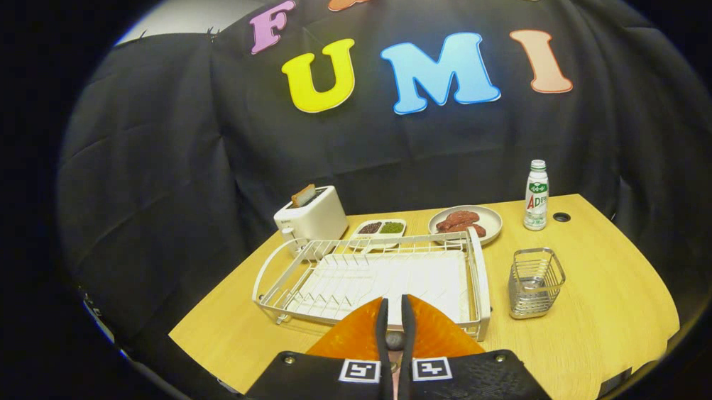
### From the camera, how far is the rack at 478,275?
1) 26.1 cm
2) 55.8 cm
1

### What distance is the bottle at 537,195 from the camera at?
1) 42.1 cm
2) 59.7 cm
1

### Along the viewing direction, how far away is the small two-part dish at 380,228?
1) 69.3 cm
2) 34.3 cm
1

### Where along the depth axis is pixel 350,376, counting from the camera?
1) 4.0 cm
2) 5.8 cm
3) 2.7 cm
2

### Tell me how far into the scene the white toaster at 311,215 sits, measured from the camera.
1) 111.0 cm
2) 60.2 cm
2

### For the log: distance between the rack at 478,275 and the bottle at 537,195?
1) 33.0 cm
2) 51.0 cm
1

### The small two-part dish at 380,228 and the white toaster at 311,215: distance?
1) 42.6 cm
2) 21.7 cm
2

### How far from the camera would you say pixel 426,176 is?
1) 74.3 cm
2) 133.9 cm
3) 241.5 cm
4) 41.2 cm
1

